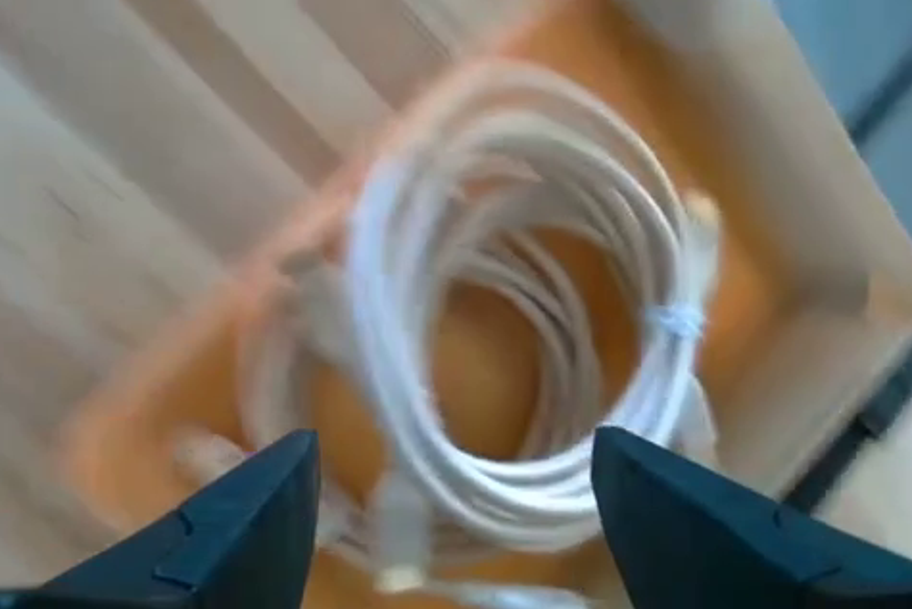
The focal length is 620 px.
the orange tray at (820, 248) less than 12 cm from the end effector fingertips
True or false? false
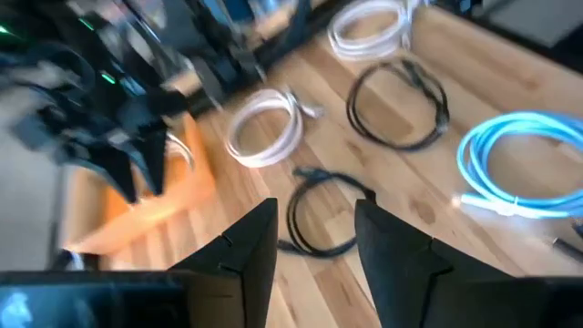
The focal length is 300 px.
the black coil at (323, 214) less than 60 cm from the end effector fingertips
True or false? true
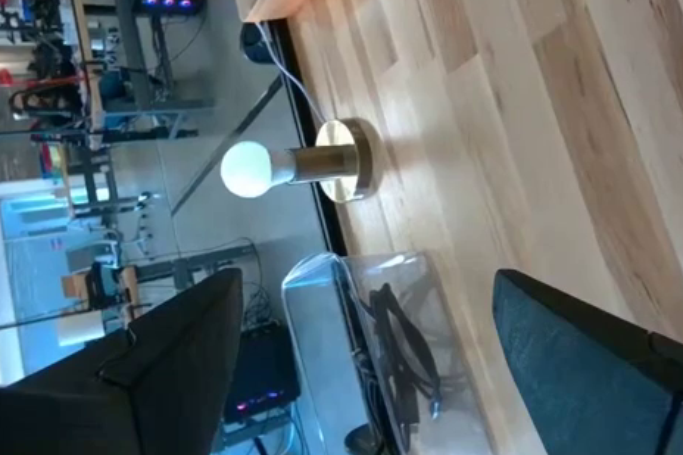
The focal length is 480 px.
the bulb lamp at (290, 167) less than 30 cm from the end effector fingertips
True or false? false
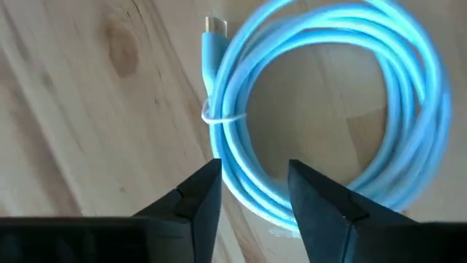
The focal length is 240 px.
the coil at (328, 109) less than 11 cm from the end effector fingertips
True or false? true
